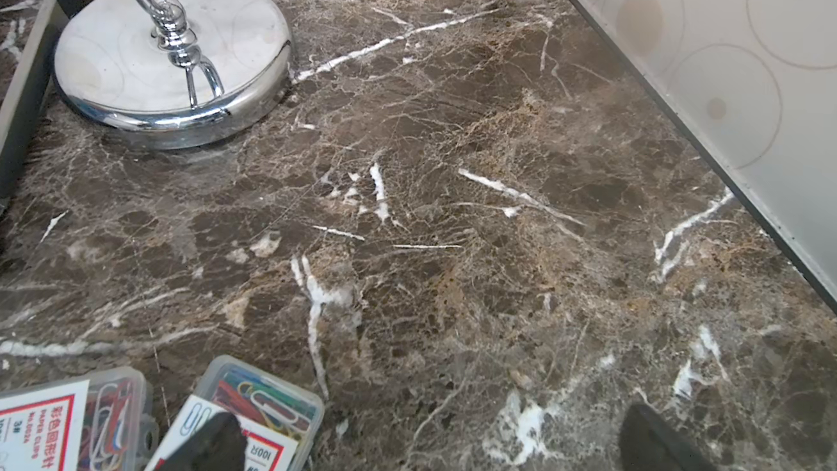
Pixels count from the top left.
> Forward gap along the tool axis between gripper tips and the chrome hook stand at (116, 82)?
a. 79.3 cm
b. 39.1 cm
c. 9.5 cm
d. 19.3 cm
d.
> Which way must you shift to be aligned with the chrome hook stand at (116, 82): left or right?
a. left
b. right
a.
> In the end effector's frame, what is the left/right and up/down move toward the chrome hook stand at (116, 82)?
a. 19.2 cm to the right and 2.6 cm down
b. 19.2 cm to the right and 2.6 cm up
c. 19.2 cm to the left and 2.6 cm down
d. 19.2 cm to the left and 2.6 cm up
d.
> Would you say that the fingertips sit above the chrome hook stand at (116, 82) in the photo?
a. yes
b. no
b.
